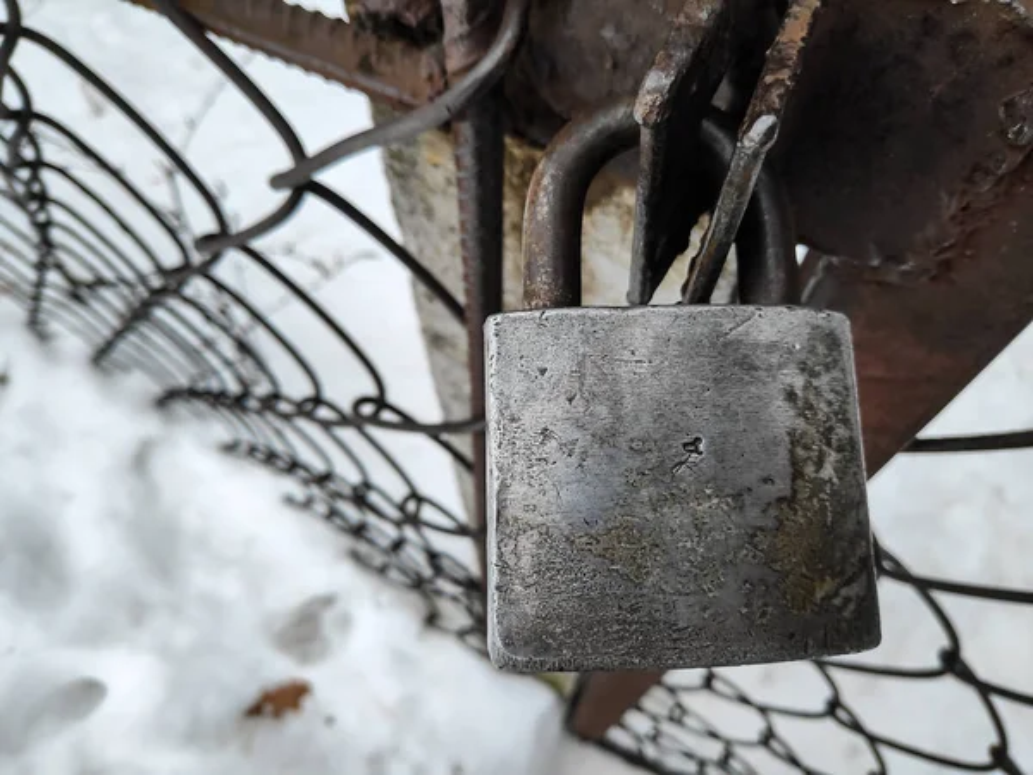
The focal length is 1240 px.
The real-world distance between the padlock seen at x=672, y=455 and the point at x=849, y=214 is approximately 5.4 cm.
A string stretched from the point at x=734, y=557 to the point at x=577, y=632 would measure 2.5 cm.
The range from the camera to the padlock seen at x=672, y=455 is 17.6 cm.
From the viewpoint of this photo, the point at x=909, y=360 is 21.9 cm away.
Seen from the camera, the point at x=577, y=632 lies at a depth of 17.6 cm.
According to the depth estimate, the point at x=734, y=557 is 17.6 cm from the camera.
